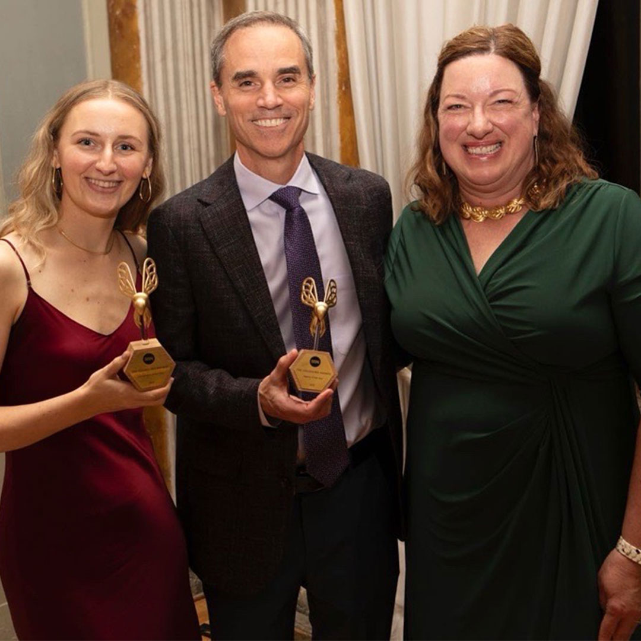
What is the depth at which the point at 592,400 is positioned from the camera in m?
1.81

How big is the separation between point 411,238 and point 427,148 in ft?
0.76

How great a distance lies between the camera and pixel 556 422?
1814 mm

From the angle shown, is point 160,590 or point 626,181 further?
point 626,181

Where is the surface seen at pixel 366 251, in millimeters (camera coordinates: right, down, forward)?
(105, -157, 1995)

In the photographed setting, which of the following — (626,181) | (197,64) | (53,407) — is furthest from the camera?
(197,64)

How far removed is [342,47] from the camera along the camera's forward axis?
10.1ft

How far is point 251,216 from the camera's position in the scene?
1.97m

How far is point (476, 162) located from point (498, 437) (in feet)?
1.92

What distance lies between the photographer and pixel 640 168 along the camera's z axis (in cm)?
262

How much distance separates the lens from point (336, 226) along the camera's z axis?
2.02 m

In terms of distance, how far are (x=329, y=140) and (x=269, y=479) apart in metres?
1.60

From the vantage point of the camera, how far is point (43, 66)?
117 inches

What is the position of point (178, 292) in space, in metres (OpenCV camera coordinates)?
(-0.31, -0.06, 1.90)

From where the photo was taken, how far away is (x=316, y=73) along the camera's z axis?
312cm

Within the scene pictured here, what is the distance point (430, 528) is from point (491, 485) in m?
0.19

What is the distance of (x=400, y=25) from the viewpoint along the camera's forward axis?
2896 mm

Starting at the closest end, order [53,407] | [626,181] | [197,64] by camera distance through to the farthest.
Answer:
1. [53,407]
2. [626,181]
3. [197,64]

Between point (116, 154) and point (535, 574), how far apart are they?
1.29 m

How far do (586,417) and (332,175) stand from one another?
2.61 ft

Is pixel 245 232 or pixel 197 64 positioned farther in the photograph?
pixel 197 64

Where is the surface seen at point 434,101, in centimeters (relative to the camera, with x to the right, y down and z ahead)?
(26, -50, 200)

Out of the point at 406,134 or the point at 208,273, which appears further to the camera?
the point at 406,134
